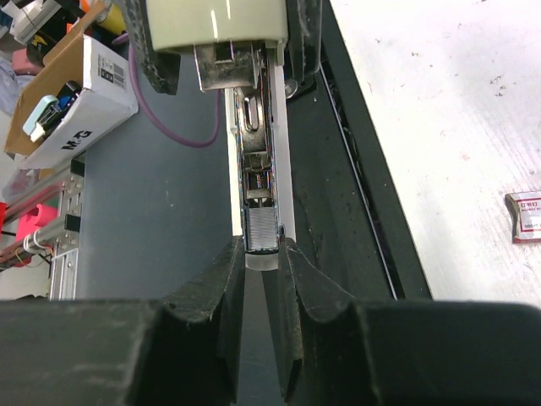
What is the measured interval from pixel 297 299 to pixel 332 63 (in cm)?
40.1

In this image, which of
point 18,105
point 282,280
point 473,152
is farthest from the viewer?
point 18,105

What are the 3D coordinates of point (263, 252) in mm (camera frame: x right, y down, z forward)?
(-2, 21, 135)

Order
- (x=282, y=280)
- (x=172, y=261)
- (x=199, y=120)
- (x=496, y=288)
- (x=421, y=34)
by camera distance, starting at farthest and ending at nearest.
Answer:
1. (x=199, y=120)
2. (x=172, y=261)
3. (x=421, y=34)
4. (x=496, y=288)
5. (x=282, y=280)

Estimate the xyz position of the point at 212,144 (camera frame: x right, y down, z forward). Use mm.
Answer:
(-83, -85, 490)

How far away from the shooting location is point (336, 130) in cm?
38.6

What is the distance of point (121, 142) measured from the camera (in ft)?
2.04

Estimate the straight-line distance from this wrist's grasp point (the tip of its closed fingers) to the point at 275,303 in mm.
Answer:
231

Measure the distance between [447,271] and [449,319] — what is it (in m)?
0.29

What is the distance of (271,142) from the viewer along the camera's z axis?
0.13 metres

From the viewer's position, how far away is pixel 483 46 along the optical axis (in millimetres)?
326

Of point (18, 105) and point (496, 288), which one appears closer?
point (496, 288)

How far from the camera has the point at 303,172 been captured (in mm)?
394

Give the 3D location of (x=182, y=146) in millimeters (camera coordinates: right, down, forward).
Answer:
(-137, -87, 525)

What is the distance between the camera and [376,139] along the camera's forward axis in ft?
1.18

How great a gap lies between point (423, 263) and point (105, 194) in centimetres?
53.6

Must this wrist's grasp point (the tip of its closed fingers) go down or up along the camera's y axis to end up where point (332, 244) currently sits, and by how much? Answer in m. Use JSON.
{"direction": "down", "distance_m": 0.026}

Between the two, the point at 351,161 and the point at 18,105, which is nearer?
the point at 351,161

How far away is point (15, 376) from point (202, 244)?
1.383 ft

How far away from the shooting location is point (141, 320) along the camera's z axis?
0.106 feet

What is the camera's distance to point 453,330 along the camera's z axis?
32 mm

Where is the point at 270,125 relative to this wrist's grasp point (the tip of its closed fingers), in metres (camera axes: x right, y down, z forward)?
(0.003, -0.049, -0.018)

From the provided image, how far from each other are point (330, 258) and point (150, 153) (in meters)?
0.37

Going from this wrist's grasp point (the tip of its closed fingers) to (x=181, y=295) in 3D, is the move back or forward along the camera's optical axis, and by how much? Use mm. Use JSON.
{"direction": "back", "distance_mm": 68}

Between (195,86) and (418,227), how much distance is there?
0.42m

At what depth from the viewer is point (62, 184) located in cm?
66.9
